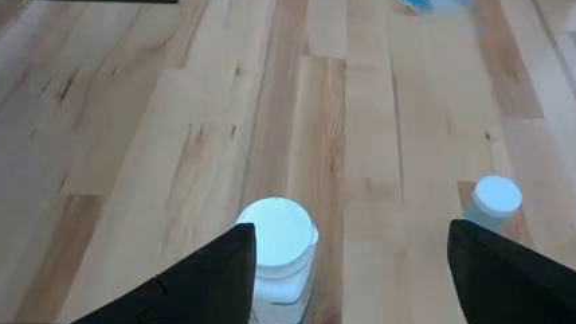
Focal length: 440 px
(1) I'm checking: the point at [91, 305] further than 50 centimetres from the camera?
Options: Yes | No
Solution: No
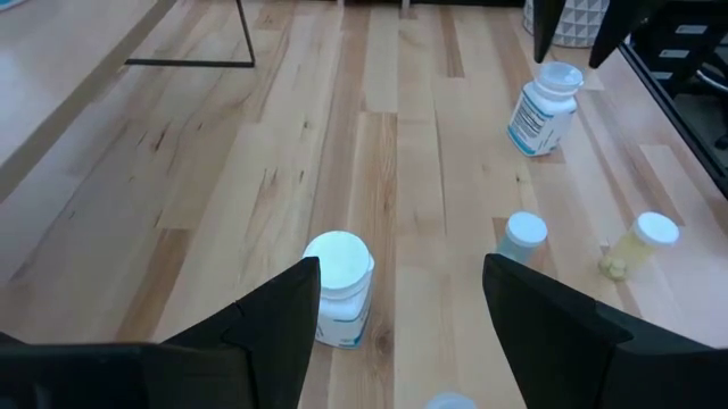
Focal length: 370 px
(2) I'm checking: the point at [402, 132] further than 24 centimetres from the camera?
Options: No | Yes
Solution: Yes
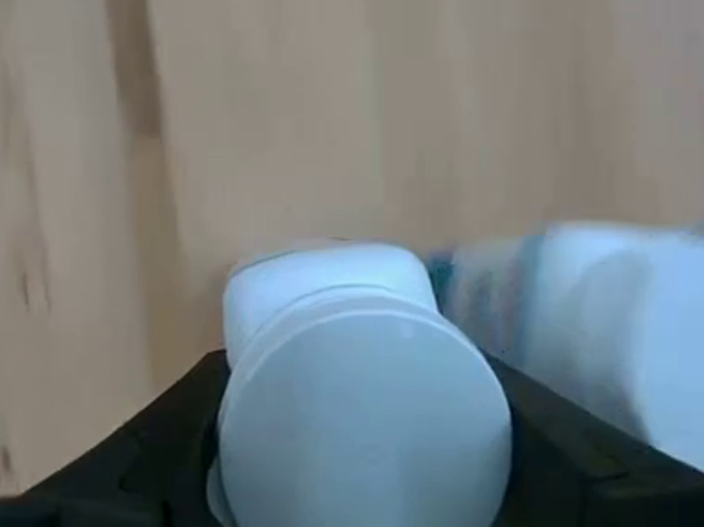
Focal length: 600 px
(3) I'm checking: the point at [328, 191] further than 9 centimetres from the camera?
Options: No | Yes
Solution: Yes
